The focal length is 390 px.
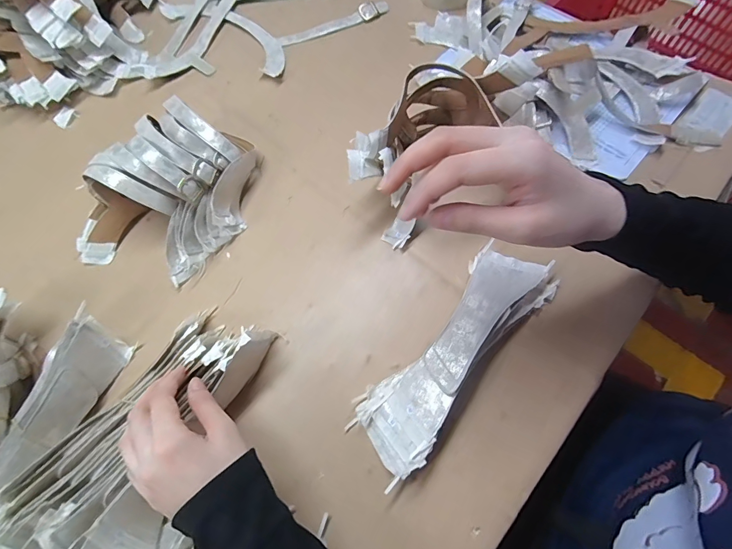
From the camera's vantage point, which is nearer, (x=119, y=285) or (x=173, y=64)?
(x=119, y=285)

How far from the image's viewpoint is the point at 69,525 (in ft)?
0.992

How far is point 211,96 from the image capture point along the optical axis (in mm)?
546

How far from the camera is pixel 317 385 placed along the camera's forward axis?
1.288 feet

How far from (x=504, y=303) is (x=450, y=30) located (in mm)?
445

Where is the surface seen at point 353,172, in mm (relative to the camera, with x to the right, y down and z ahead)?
(-12, -102, 392)

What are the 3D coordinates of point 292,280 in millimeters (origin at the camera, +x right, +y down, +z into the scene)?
(-81, 7, 434)

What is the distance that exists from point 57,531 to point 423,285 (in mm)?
374

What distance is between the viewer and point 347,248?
45.2 cm

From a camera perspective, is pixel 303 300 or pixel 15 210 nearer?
pixel 303 300

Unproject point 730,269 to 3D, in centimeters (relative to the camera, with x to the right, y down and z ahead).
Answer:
(28.8, -0.4, 31.1)

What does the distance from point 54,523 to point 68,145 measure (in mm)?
454

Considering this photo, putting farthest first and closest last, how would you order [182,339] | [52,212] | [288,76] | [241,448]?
[288,76]
[52,212]
[182,339]
[241,448]

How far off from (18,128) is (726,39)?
49.52 inches

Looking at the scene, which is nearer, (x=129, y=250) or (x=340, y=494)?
(x=340, y=494)

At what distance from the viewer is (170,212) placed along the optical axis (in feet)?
1.435

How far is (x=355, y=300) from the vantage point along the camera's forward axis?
1.378ft

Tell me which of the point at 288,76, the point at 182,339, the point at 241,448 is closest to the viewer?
the point at 241,448

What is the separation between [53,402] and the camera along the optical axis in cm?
35.3

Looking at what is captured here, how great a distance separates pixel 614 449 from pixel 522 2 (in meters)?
0.612

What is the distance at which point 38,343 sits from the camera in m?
0.420

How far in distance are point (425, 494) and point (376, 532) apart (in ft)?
0.173

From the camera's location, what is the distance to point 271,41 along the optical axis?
0.585 meters
